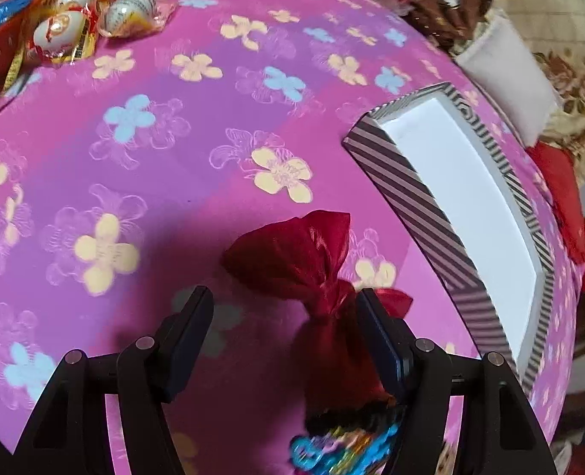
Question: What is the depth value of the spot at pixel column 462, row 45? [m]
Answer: 0.526 m

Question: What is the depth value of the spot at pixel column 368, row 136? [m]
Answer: 0.165 m

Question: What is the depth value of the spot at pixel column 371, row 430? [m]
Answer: 0.105 m

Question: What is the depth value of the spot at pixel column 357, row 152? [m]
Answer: 0.181 m

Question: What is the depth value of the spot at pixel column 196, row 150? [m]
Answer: 0.146 m

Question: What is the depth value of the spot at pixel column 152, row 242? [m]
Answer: 0.123 m

